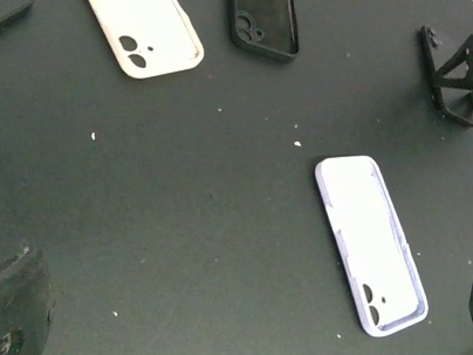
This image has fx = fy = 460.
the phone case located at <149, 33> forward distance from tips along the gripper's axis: 30.1 cm
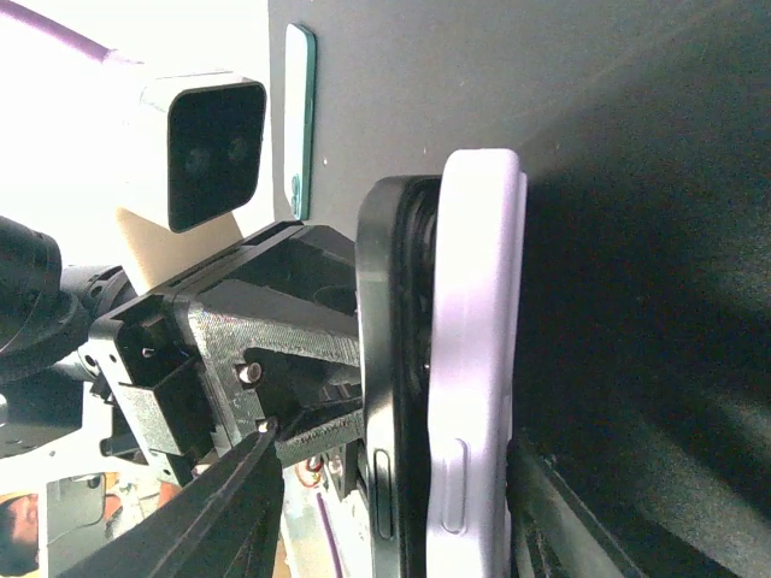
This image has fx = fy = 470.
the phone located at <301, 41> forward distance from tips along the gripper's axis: 30.9 cm
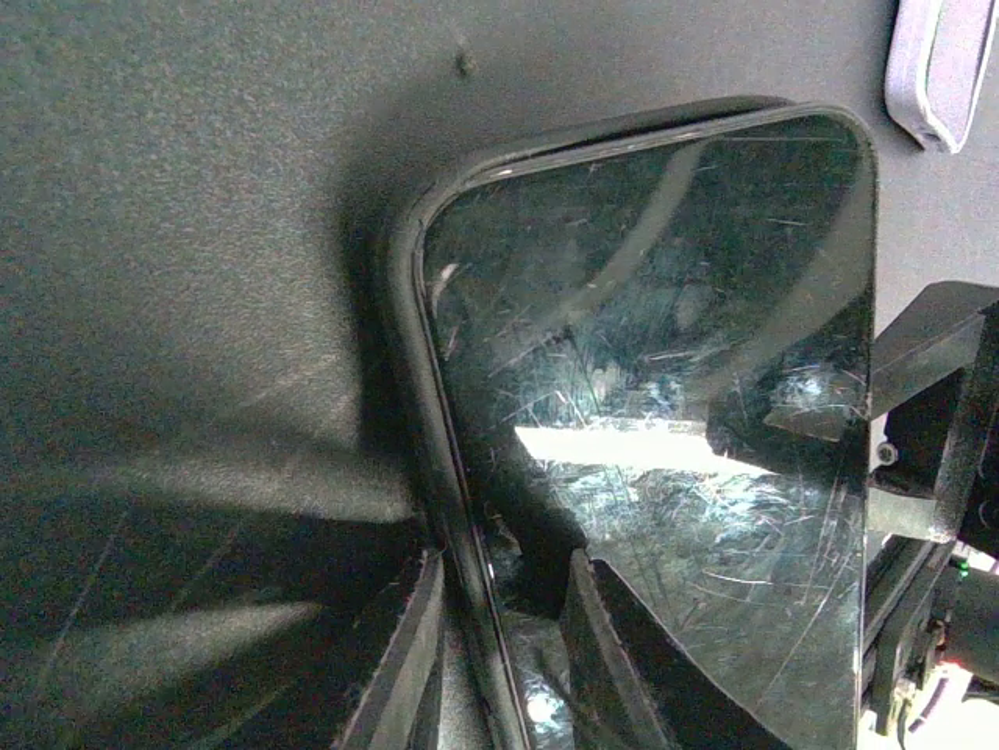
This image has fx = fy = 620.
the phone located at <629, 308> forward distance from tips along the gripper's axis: 1.6 cm
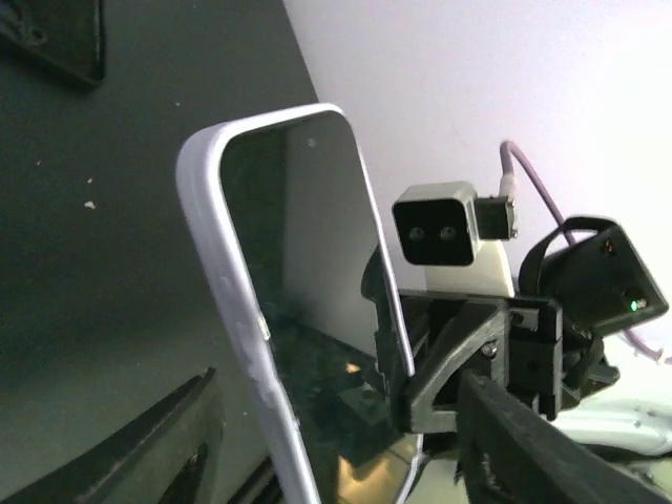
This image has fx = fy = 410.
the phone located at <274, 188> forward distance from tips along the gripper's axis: 3.0 cm
